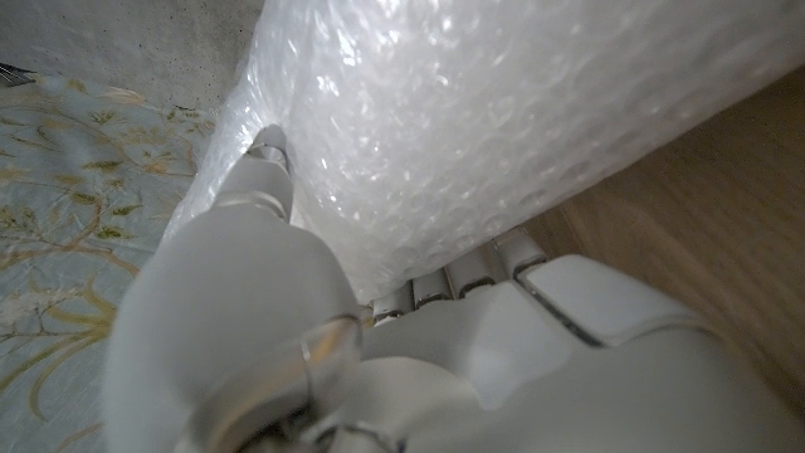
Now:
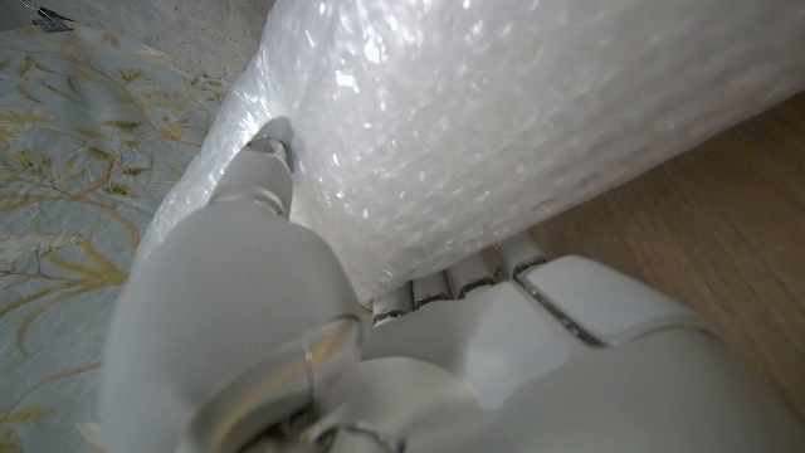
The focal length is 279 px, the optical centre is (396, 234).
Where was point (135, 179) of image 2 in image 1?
[126, 218]
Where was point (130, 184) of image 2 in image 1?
[121, 225]
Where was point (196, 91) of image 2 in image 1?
[174, 124]
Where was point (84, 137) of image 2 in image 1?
[65, 184]
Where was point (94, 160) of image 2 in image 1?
[80, 206]
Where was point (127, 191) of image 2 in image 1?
[120, 233]
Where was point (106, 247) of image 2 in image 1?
[108, 292]
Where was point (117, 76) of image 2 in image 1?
[89, 119]
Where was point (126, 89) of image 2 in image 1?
[101, 131]
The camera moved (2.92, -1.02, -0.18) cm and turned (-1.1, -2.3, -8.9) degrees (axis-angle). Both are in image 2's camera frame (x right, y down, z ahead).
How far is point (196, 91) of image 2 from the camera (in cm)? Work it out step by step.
In image 1: (174, 124)
Lens distortion: small, but non-square pixels can throw off triangulation
Estimated depth ≈ 66.0 cm
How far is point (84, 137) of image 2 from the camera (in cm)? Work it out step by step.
In image 1: (65, 184)
Lens distortion: small, but non-square pixels can throw off triangulation
Estimated depth ≈ 44.8 cm
